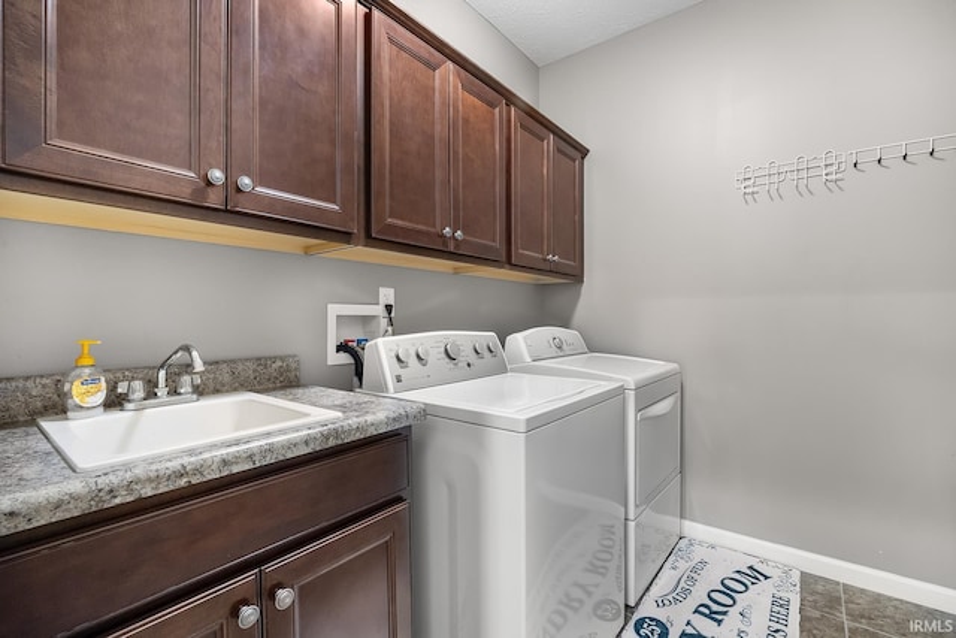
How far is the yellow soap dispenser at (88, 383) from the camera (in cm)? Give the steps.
Opposite edges: (84, 339), (84, 417)
Real size ≈ 17.3 cm
Size in the image = 417 - 339 = 78 px
Focal length ≈ 430 px
Distance = focal length × real size / size in the image = 430 × 17.3 / 78 = 95.4 cm
